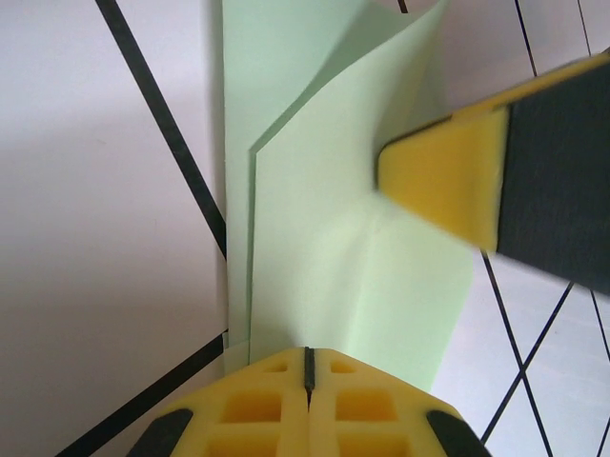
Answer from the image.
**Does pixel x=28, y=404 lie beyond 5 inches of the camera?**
no

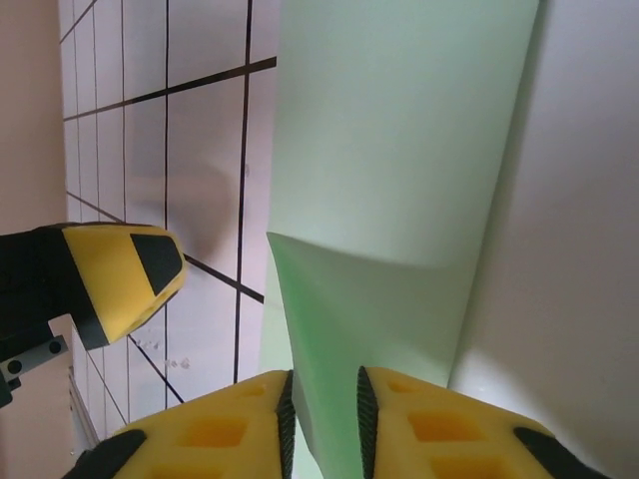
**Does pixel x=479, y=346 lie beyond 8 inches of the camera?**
no

